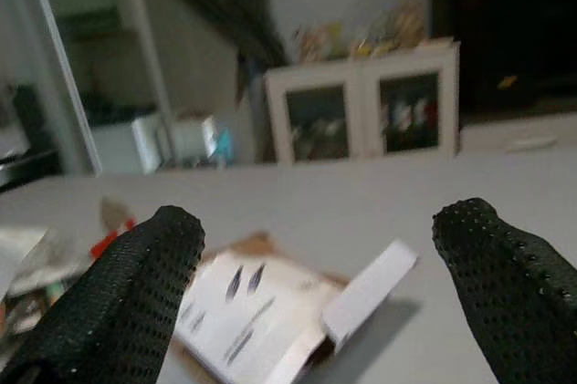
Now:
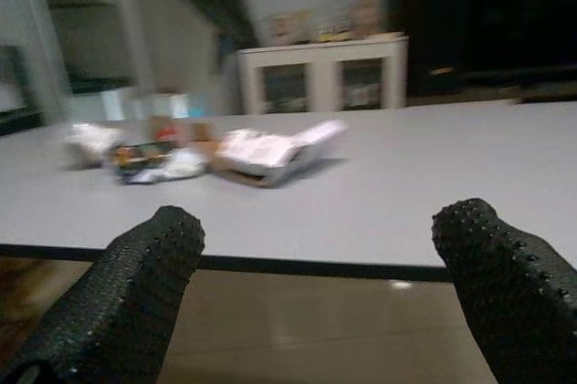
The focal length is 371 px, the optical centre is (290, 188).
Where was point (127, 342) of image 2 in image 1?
on the gripper
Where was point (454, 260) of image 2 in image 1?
on the gripper
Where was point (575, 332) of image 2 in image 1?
on the gripper
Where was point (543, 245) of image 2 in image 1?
on the gripper
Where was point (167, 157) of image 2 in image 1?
hidden
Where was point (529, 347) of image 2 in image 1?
on the gripper
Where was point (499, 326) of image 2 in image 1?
on the gripper
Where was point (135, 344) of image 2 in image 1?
on the gripper
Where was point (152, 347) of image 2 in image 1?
on the gripper
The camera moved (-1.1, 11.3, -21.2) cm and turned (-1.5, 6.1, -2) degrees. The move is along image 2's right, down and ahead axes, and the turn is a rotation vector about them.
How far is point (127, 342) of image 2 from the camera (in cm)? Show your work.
In image 1: it moves with the camera, so can't triangulate
Depth ≈ 6.2 cm
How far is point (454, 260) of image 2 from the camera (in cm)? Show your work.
In image 1: it moves with the camera, so can't triangulate
Depth ≈ 9.2 cm
